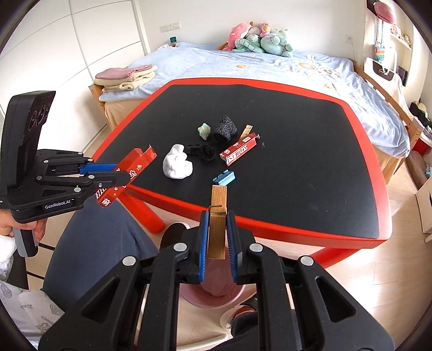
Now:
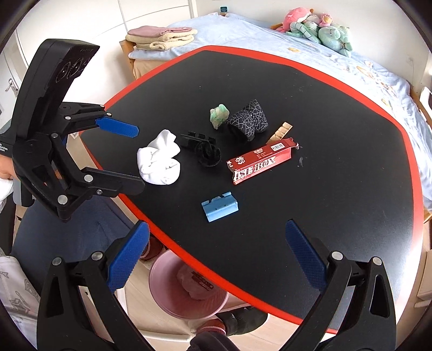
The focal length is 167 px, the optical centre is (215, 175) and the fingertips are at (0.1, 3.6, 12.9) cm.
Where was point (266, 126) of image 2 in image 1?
[235, 130]
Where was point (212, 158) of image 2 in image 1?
[210, 155]
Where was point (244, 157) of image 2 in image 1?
[229, 149]
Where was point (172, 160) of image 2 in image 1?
[186, 161]
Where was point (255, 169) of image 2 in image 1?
[237, 154]
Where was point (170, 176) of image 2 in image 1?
[188, 170]
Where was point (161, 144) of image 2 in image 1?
[176, 153]
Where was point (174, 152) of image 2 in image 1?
[185, 157]
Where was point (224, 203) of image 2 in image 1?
[226, 176]
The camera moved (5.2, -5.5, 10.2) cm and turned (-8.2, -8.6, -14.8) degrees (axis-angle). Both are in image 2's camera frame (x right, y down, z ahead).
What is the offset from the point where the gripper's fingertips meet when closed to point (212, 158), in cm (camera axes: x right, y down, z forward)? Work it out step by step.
Same point in image 1: (210, 155)
Lens distortion: small
With the camera's turn undone = (210, 155) rotated by (8.2, 8.6, 14.8) degrees = (244, 133)
Parallax in x = 244 - 212 = 32 px
Pixels from centre = 244 - 215 = 29 px
Depth = (focal length × move right - pixels from centre × move ahead) / parallax = (167 × 5.2 - 29 × 10.2) / 32 = (868.4 - 295.8) / 32 = 572.6 / 32 = 17.9 cm
Right of the camera = (x - centre x) × depth / focal length = (212 - 215) × 17.9 / 167 = -0.3 cm
Down from the camera = (y - centre y) × depth / focal length = (158 - 175) × 17.9 / 167 = -1.8 cm
From the fingertips = (right, down, depth) - fingertips = (-0.3, -1.8, 17.9) - (0.1, 3.6, 12.9) = (-0.4, -5.4, 5.0) cm
Would closing now pinch that exact spot? no
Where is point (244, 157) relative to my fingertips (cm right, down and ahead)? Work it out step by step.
Same point in image 1: (229, 149)
Lens distortion: small
With the camera's turn undone = (229, 149) rotated by (8.2, 8.6, 14.8) degrees = (265, 131)
Parallax in y = 131 - 157 = -26 px
Pixels from centre = 131 - 175 = -44 px
Depth = (focal length × move down - pixels from centre × move ahead) / parallax = (167 × (-5.5) - (-44) × 10.2) / (-26) = (-918.5 - (-448.8)) / (-26) = -469.7 / (-26) = 18.1 cm
Right of the camera = (x - centre x) × depth / focal length = (244 - 215) × 18.1 / 167 = 3.1 cm
Down from the camera = (y - centre y) × depth / focal length = (157 - 175) × 18.1 / 167 = -2.0 cm
From the fingertips = (right, down, depth) - fingertips = (3.1, -2.0, 18.1) - (0.1, 3.6, 12.9) = (3.0, -5.6, 5.2) cm
Would closing now pinch that exact spot? no
